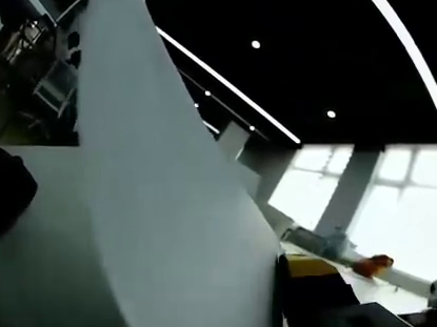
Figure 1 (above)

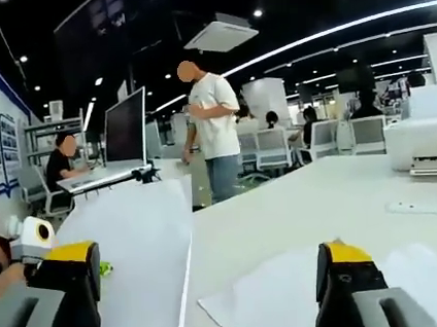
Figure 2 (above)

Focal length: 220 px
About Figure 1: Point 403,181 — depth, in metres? That's 2.22 m.
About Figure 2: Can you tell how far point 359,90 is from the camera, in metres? 2.55 m.
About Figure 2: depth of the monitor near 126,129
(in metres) Close to 0.69 m.
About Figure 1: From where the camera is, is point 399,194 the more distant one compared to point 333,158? No
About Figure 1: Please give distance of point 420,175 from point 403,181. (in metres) Roughly 0.29 m in a straight line.
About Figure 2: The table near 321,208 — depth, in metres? That's 0.46 m.
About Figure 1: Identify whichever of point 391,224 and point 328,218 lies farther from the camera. Point 328,218 is the more distant one.
